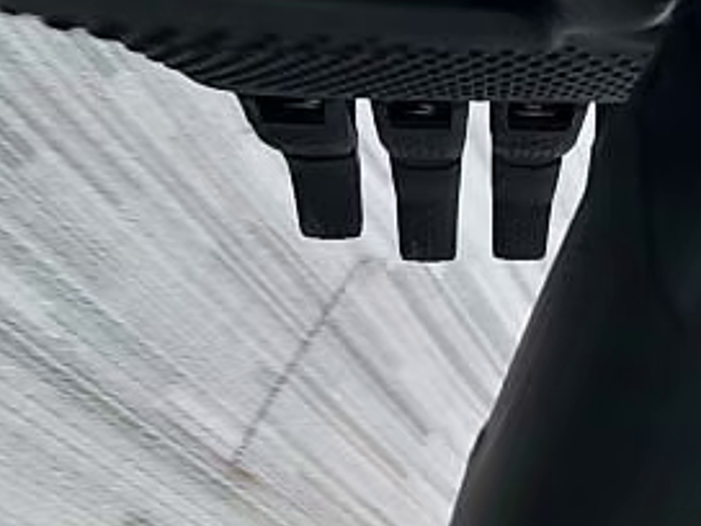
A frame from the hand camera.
From the camera, how far is the spot at (637, 3)?
=> I'd estimate 5.6 centimetres.
What's the depth of the spot at (658, 16) in this frame?
=> Roughly 5.7 centimetres from the viewpoint.
What's the depth to the spot at (619, 42)?
=> Roughly 6.4 centimetres from the viewpoint.
